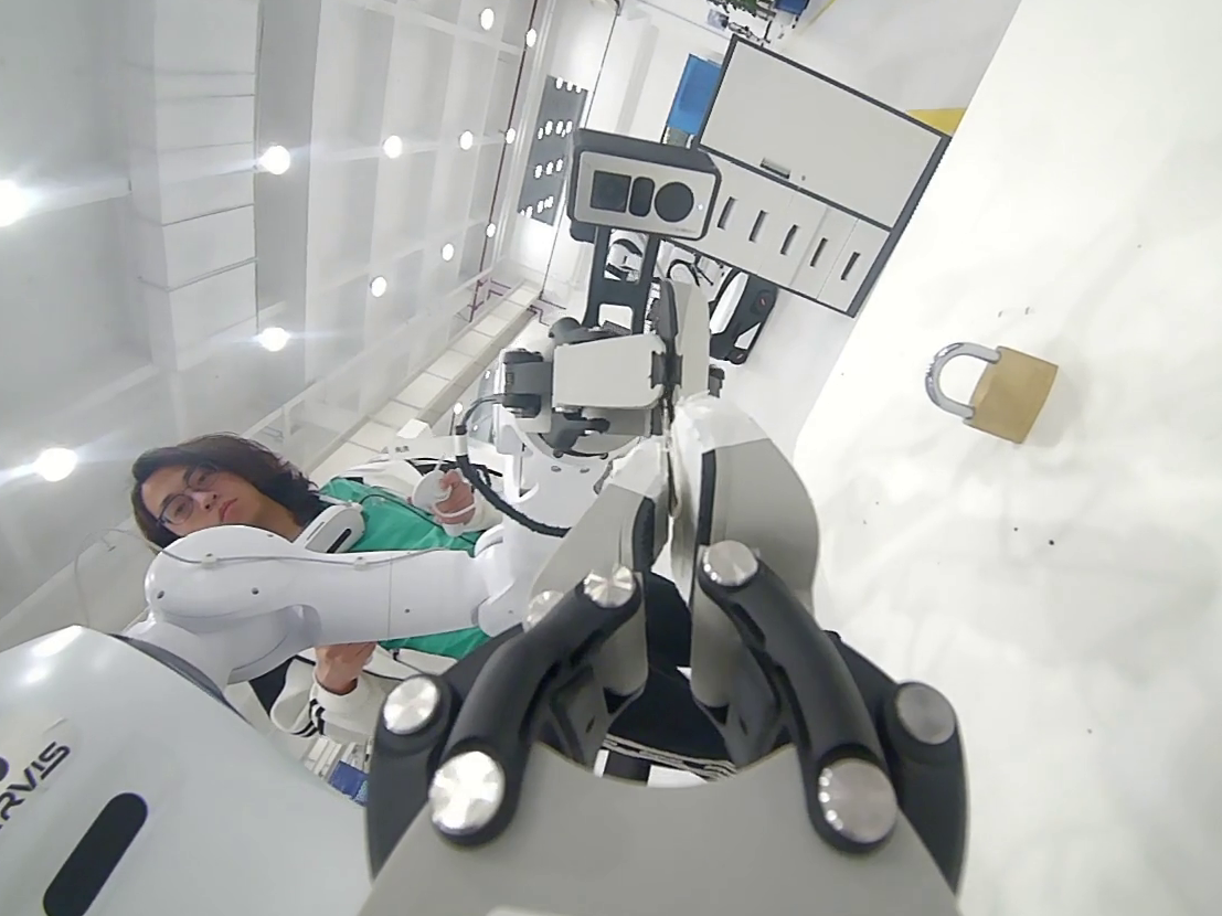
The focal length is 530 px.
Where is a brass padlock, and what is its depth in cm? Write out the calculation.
Location: (1015, 396)
Edge pixels: (972, 427), (1002, 346)
Span in the image = sqrt((1002 - 972)**2 + (427 - 346)**2) = 86 px
True span ~ 4.5 cm
Depth = focal length * true span / span in the image = 530 * 4.5 / 86 = 27.7 cm
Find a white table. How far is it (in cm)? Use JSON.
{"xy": [1147, 709], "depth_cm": 17.8}
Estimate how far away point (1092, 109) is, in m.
0.30
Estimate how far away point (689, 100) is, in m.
3.25
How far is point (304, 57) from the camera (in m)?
3.51
